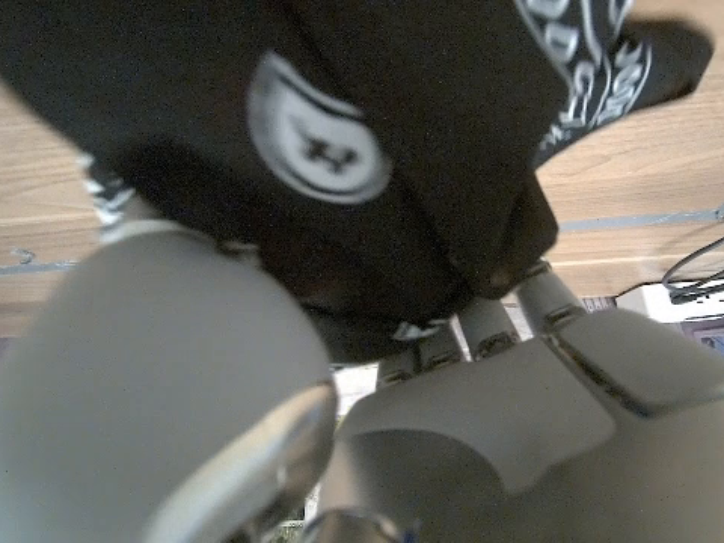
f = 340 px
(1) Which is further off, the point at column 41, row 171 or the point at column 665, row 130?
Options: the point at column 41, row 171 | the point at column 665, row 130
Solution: the point at column 41, row 171
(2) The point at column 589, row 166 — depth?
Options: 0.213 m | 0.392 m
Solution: 0.213 m
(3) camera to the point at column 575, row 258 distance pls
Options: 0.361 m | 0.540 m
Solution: 0.361 m
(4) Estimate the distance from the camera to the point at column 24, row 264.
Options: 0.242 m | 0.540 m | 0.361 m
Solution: 0.361 m
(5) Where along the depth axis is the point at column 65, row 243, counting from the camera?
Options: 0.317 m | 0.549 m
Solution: 0.317 m
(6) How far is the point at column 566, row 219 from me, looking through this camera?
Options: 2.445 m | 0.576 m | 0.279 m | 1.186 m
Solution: 0.279 m
